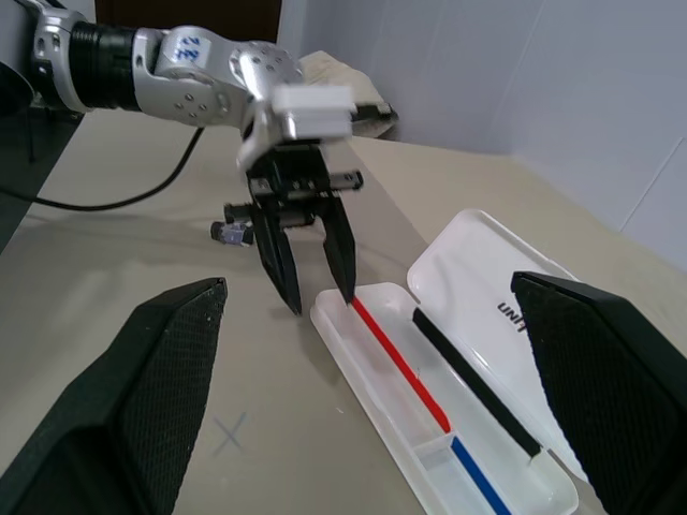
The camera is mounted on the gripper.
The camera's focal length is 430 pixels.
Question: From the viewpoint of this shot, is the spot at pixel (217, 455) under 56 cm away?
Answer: yep

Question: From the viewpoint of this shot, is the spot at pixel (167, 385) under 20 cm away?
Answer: yep

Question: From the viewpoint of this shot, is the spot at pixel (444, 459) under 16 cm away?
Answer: nope

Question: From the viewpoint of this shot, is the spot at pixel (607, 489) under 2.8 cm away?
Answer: nope

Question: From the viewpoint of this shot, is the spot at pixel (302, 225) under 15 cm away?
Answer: nope

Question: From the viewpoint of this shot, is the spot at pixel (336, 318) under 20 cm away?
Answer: nope

